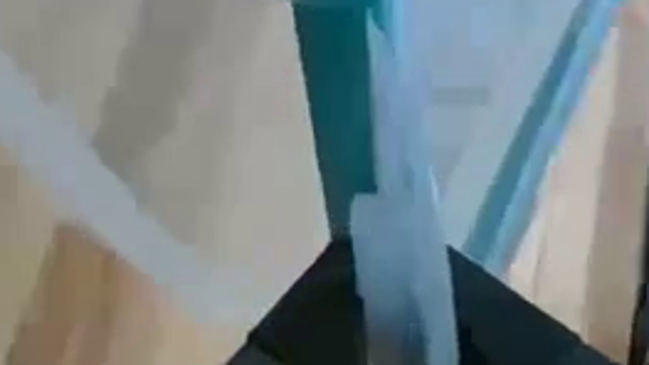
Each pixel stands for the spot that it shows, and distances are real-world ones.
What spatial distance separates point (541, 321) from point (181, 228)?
0.638 feet

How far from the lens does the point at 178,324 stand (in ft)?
0.84

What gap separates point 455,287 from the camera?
0.294 ft

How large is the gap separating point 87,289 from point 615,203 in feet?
1.08

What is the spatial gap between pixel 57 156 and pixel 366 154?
16.0cm

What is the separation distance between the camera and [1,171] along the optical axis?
221 mm

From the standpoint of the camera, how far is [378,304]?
8.9cm

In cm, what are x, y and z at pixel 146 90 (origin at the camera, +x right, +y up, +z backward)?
(-5.8, 3.0, -25.9)

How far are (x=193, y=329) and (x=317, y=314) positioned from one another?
0.614 feet

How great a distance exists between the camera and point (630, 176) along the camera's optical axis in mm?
479

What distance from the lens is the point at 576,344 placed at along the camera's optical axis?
75mm

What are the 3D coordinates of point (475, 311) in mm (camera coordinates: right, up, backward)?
(15, -13, -82)

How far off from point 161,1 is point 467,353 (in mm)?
218

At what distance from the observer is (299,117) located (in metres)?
0.31

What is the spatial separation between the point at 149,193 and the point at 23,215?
42mm

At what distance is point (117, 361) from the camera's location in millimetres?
240

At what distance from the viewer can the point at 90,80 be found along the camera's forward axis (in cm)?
24.4

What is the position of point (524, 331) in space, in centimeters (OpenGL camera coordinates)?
(1.9, -1.4, -7.7)
